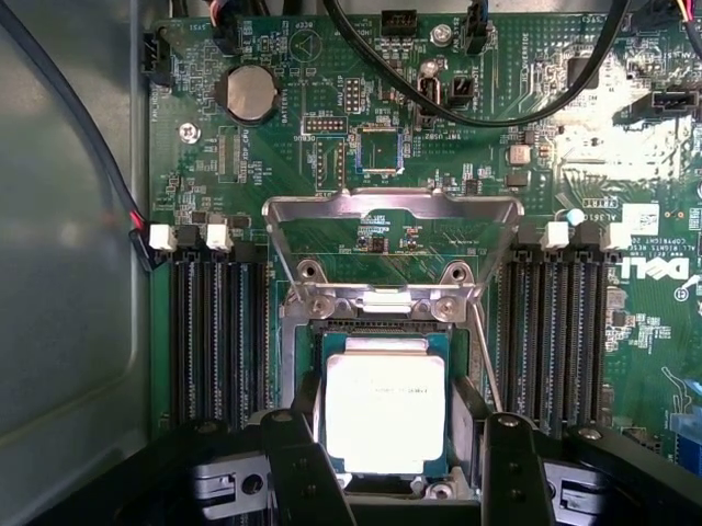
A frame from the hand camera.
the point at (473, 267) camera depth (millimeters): 162
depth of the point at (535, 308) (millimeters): 160
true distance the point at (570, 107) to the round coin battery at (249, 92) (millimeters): 119
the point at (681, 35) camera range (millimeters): 155
